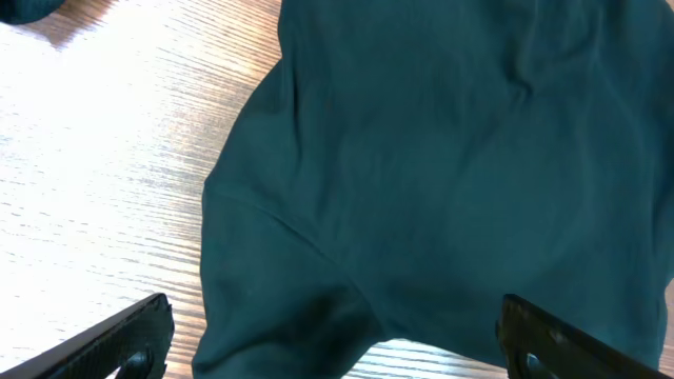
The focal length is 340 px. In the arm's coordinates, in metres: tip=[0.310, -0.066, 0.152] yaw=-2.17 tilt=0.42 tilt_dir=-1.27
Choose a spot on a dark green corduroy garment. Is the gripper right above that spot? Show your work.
Dark green corduroy garment: pixel (440, 178)
Going straight down, the gripper lands at: (277, 208)
Gap right in the image ≈ 0.137 m
Gap up in the image ≈ 0.020 m
Image right, in the arm's axes = (cos(yaw), sin(yaw)) = (cos(-2.17), sin(-2.17)) = (-0.564, -0.826)
Image up, in the arm's axes = (-sin(yaw), cos(yaw)) = (0.826, -0.564)
Move = gap right * image right + gap up * image up = 0.137 * (-0.564, -0.826) + 0.020 * (0.826, -0.564) = (-0.061, -0.124) m
Target = tip + move = (0.310, -0.066) + (-0.061, -0.124) = (0.249, -0.190) m
Distance to move = sqrt((-0.061)^2 + (-0.124)^2) = 0.138 m
Lined up (within 0.02 m)? 0.138 >= 0.02, so no
